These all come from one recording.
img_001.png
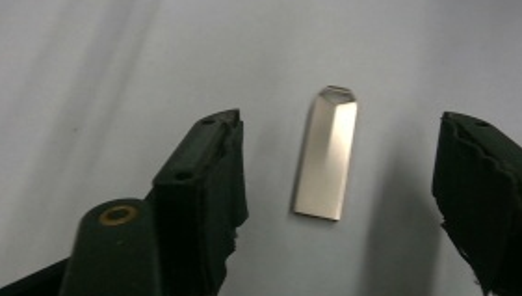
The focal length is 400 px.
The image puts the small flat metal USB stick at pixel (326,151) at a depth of 0.115 m.
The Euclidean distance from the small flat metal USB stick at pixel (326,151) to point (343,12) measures 0.049 m.
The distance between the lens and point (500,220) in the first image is 0.068 m.
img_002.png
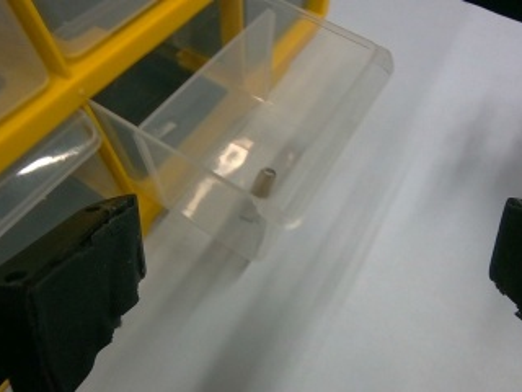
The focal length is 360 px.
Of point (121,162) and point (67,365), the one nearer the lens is point (67,365).
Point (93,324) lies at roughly 0.071 m from the camera.
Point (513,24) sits 0.374 m from the camera.
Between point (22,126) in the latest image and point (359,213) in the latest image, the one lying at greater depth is point (359,213) in the latest image.
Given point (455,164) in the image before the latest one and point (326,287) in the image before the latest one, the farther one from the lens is point (326,287) in the image before the latest one.
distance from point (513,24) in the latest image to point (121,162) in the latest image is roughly 0.434 m
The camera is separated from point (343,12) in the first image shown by 0.130 m.
